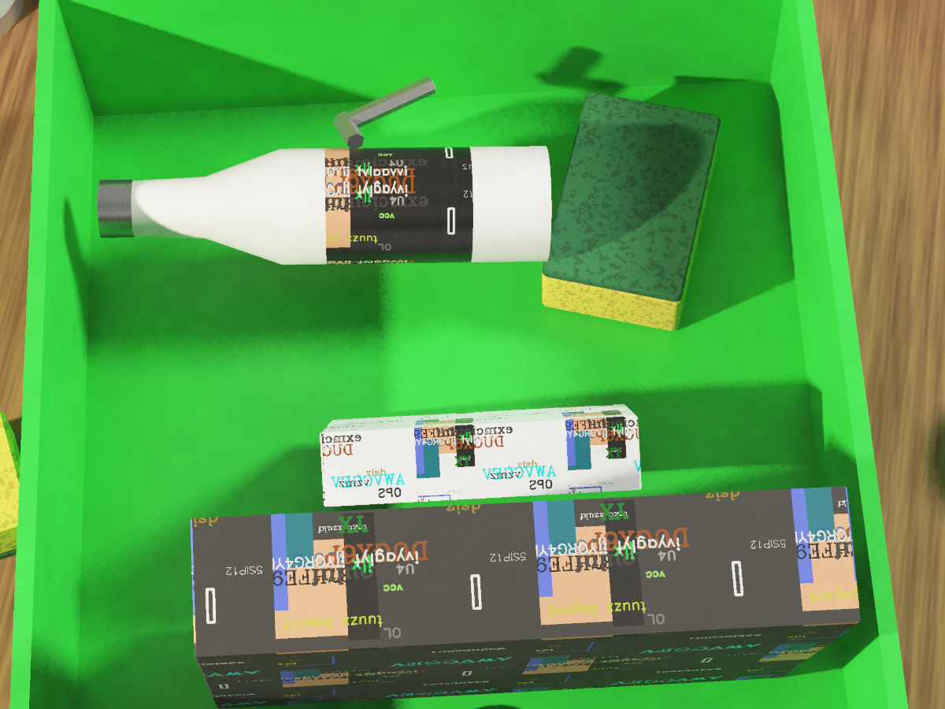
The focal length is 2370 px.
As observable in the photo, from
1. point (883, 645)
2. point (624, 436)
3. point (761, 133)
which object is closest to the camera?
point (883, 645)

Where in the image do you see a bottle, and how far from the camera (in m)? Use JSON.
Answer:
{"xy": [352, 206], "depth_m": 1.201}

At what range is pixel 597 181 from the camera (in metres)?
1.264

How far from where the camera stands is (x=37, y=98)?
3.957 ft

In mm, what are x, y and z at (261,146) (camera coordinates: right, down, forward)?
(-118, -116, 1327)

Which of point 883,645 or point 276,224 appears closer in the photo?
point 883,645

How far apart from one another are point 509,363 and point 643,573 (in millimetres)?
279

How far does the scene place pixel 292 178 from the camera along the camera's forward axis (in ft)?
3.945

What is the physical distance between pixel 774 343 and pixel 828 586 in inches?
10.94

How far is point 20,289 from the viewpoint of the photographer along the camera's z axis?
4.244ft

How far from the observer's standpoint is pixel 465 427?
114.0 centimetres

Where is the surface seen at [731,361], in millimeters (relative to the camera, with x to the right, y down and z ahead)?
(138, 4, 1259)

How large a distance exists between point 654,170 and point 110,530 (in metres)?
0.344

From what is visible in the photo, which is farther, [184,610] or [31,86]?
[31,86]

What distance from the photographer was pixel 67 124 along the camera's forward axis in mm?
1248

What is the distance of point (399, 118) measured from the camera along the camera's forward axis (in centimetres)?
133.3

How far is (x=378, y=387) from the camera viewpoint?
1.258 m

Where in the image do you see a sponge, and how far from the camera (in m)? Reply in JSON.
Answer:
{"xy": [631, 211], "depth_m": 1.256}

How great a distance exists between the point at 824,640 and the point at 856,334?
0.161 meters
